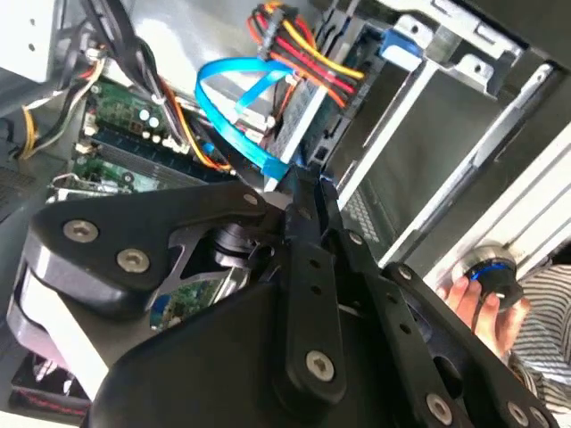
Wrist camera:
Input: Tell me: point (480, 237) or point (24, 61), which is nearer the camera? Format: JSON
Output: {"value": "point (24, 61)"}
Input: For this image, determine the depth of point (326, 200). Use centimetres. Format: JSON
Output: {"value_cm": 14.4}
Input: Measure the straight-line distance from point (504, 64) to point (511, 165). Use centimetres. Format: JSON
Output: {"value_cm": 4.8}
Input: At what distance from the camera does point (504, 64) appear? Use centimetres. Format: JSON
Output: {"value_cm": 15.4}
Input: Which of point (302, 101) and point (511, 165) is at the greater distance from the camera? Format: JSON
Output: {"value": "point (302, 101)"}
